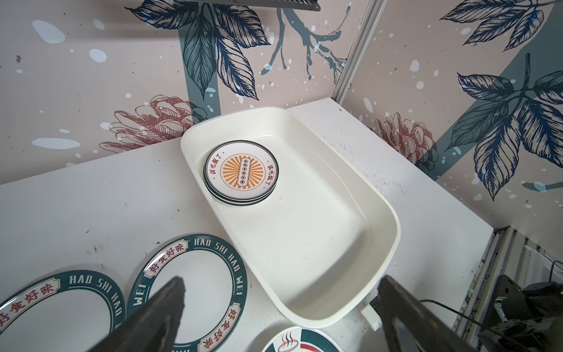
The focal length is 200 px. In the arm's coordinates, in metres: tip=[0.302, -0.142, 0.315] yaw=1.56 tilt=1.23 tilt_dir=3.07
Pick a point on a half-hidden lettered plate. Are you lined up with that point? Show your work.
Half-hidden lettered plate: at (296, 339)
Spot straight below the gripper: (243, 347)
Offset right in the image ≈ 0.083 m
Offset up in the image ≈ 0.009 m
Image right, in the arm's axes = (cos(yaw), sin(yaw)) = (cos(1.56), sin(1.56)) = (0.011, 1.000)
Image up, in the arm's axes = (-sin(yaw), cos(yaw)) = (-1.000, 0.011)
Move = offset right * image right + offset up * image up = 0.083 * (0.011, 1.000) + 0.009 * (-1.000, 0.011) = (-0.008, 0.083) m
New position = tip + move = (0.302, -0.142) + (-0.008, 0.083) = (0.294, -0.059) m
Length of the move = sqrt((-0.008)^2 + 0.083^2) = 0.083 m
Lined up (within 0.02 m)? 0.083 >= 0.02, so no
